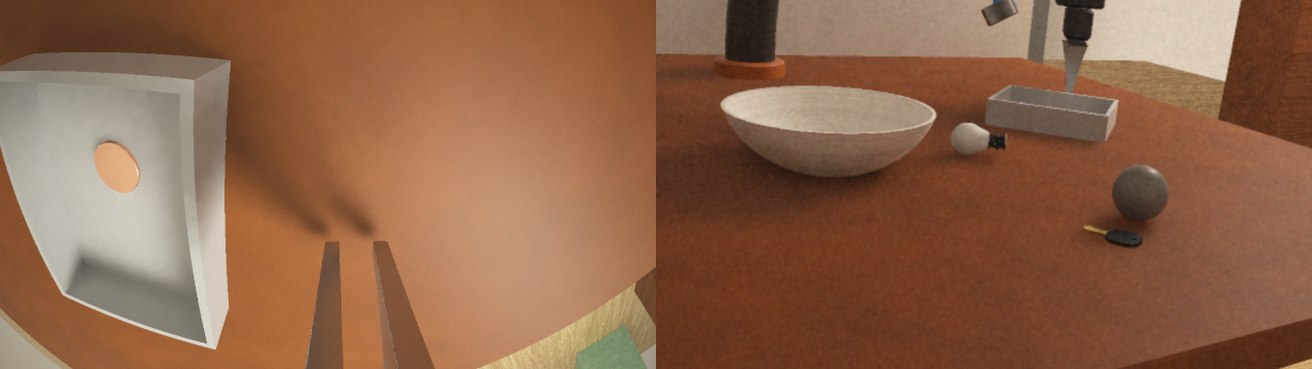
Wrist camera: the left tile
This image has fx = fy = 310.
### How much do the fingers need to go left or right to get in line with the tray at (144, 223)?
It's 10.1 centimeters to the left.

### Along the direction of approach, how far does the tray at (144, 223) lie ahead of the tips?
Around 0.5 centimeters forward.

